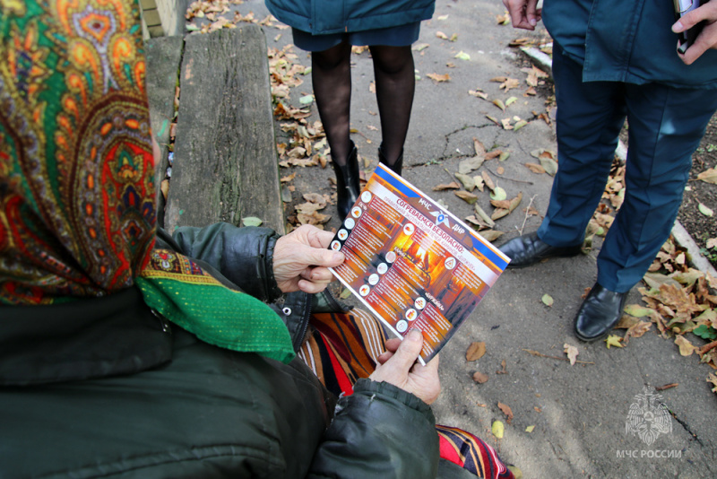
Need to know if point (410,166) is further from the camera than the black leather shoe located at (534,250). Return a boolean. True
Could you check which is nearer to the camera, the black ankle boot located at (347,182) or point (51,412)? point (51,412)
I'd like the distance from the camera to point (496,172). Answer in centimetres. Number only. 184.1
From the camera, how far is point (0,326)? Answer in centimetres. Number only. 53.0
